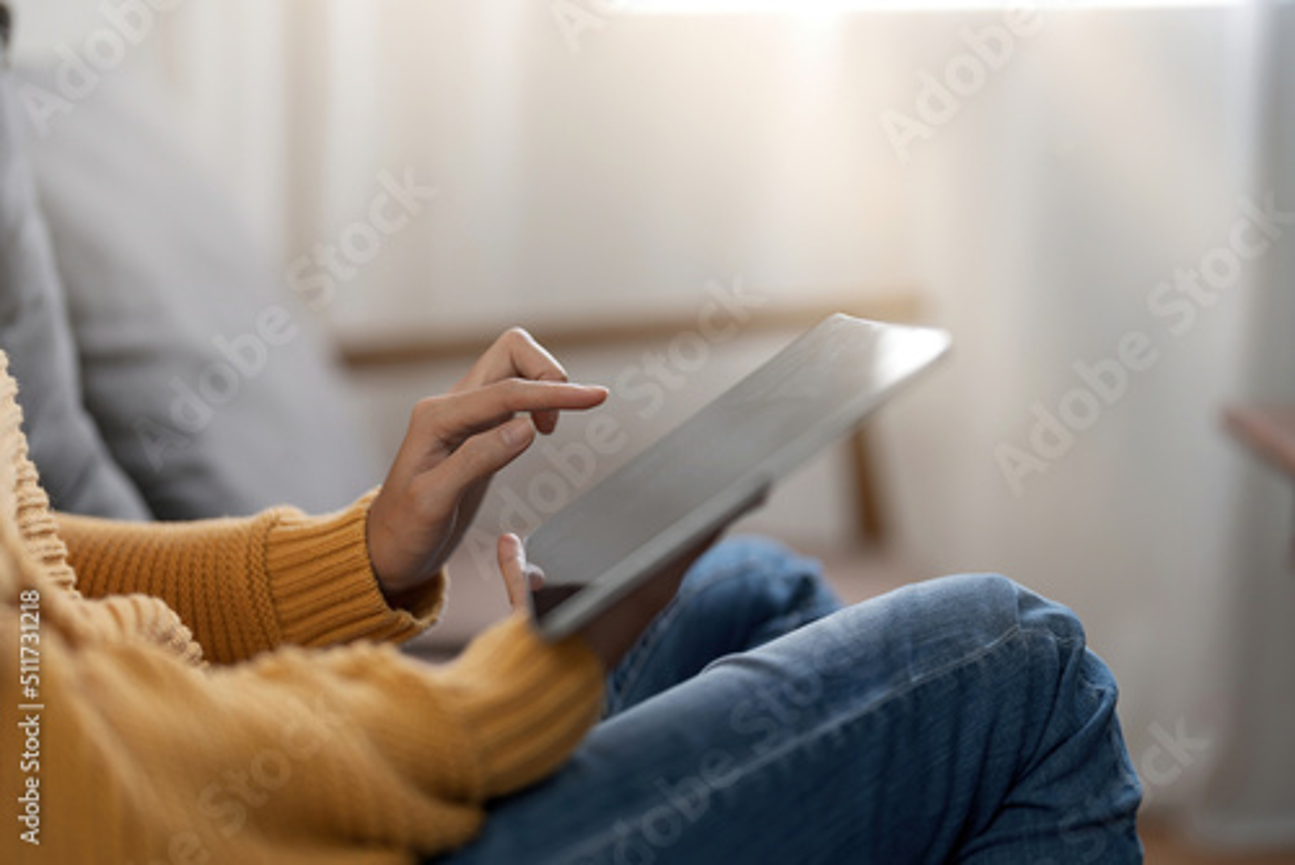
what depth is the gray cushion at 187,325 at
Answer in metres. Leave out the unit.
1.742
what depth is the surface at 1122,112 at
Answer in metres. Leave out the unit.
2.174
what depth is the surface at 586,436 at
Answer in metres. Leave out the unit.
2.257
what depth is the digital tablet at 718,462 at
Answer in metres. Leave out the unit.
1.133
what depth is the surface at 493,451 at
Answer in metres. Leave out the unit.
1.307
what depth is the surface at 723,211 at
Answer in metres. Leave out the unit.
2.246
